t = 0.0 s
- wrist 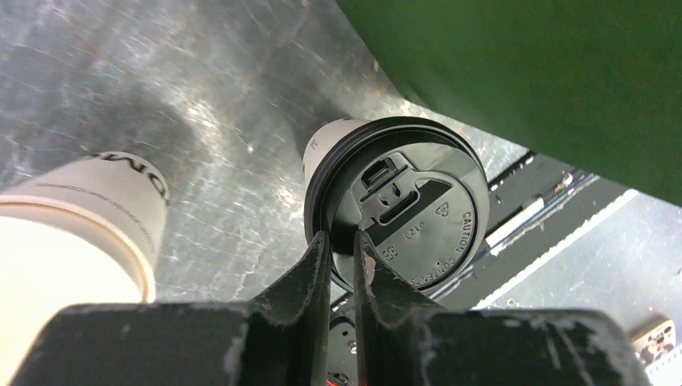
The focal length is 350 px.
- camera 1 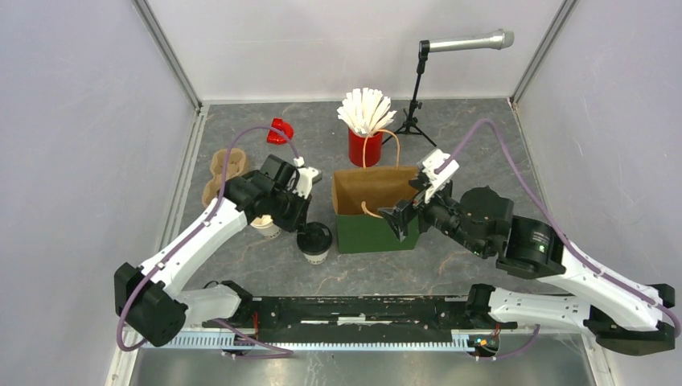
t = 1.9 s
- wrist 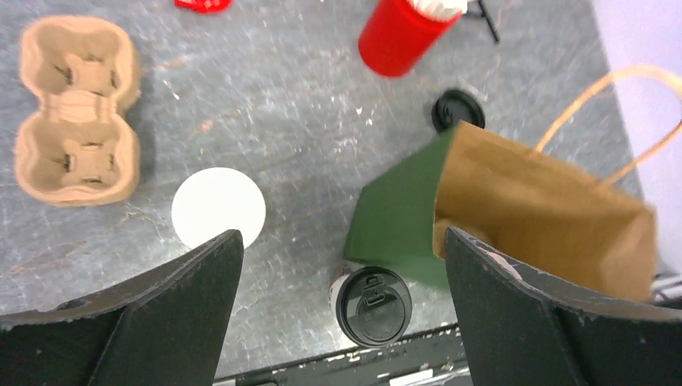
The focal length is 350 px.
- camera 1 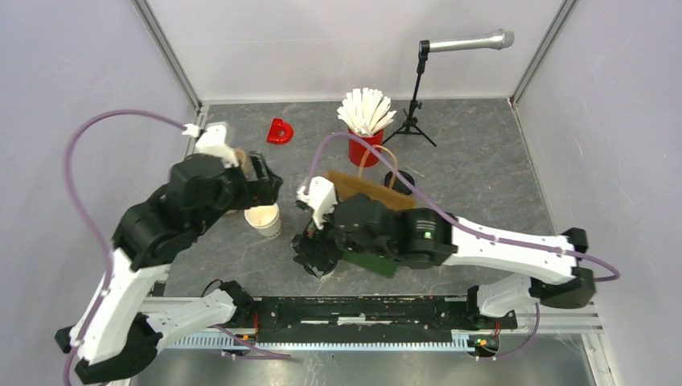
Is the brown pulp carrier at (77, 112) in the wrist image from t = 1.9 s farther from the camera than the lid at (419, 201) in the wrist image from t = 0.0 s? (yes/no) yes
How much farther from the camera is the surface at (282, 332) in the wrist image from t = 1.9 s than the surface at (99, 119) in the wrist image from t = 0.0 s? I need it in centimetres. 24.0 cm
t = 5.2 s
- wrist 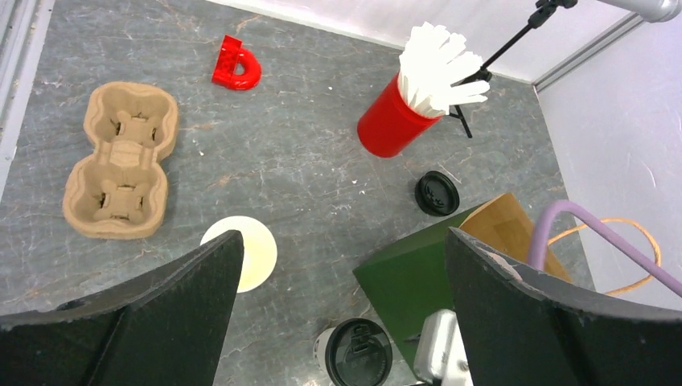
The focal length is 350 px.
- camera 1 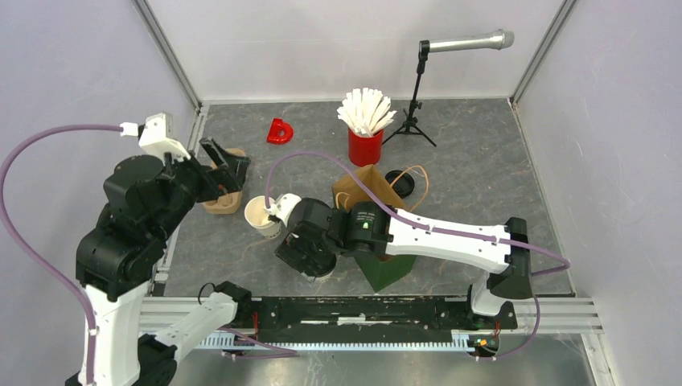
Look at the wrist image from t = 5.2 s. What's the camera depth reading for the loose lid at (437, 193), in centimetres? 69.4 cm
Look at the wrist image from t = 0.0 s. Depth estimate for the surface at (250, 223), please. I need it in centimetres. 27.9 cm
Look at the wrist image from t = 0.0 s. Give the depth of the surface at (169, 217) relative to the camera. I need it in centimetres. 26.0 cm
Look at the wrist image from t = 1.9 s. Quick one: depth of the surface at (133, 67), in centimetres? 40.5 cm
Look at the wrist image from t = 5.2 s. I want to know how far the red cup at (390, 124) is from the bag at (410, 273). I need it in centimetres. 27.4 cm
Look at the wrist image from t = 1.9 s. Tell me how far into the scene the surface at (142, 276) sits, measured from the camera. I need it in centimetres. 9.5 cm
